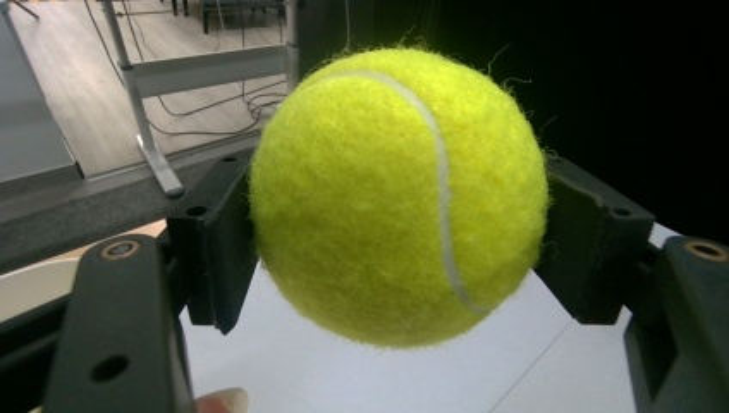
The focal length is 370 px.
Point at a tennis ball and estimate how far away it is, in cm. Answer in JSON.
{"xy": [398, 178], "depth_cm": 7.2}
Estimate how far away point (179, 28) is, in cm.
329.8
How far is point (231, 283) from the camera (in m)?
0.083
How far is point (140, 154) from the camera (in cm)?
169.4
